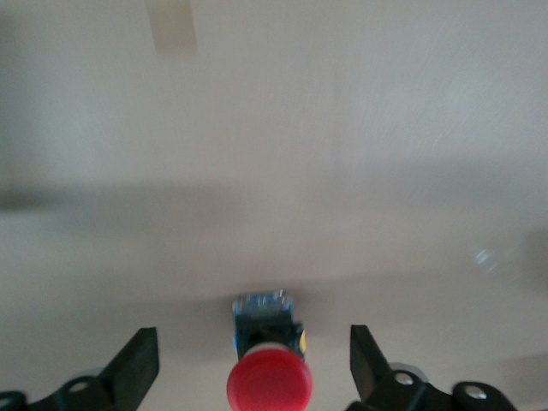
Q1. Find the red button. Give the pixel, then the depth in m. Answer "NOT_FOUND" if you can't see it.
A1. (270,385), 0.14 metres

